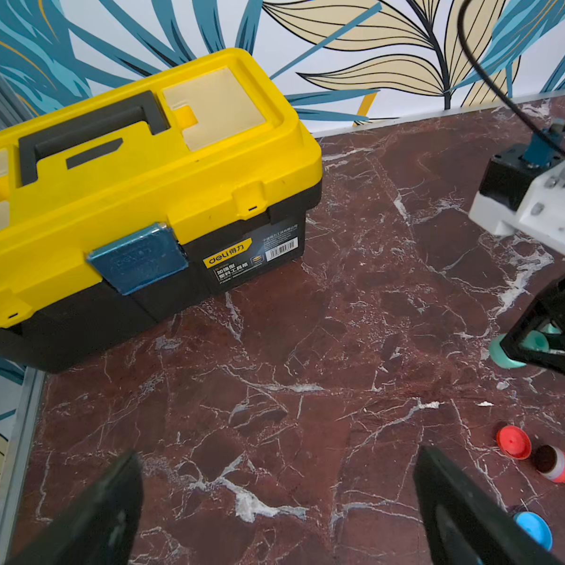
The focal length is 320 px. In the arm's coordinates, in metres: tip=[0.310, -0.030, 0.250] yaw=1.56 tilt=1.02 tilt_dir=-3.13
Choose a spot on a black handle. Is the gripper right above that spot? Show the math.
Black handle: at (42, 144)
Where the gripper would land: (291, 481)
Gap right in the picture ≈ -0.214 m
Gap up in the picture ≈ 0.240 m
Picture right, in the arm's axes = (cos(yaw), sin(yaw)) = (cos(1.56), sin(1.56)) = (0.011, 1.000)
Picture up, in the arm's axes = (-sin(yaw), cos(yaw)) = (-1.000, 0.011)
Move = gap right × picture right + gap up × picture up = -0.214 × (0.011, 1.000) + 0.240 × (-1.000, 0.011) = (-0.242, -0.211) m
Goal = tip + move = (0.310, -0.030) + (-0.242, -0.211) = (0.068, -0.241) m
Length of the move = √((-0.242)² + (-0.211)²) = 0.321 m
Lined up (within 0.02 m)? 0.321 ≥ 0.02, so no
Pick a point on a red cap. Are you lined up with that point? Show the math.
Red cap: at (513, 440)
Where the gripper would land: (291, 481)
Gap right in the picture ≈ 0.210 m
Gap up in the picture ≈ 0.029 m
Picture right, in the arm's axes = (cos(yaw), sin(yaw)) = (cos(1.56), sin(1.56)) = (0.011, 1.000)
Picture up, in the arm's axes = (-sin(yaw), cos(yaw)) = (-1.000, 0.011)
Move = gap right × picture right + gap up × picture up = 0.210 × (0.011, 1.000) + 0.029 × (-1.000, 0.011) = (-0.027, 0.210) m
Goal = tip + move = (0.310, -0.030) + (-0.027, 0.210) = (0.283, 0.180) m
Length of the move = √((-0.027)² + 0.210²) = 0.212 m
Lined up (within 0.02 m)? 0.212 ≥ 0.02, so no
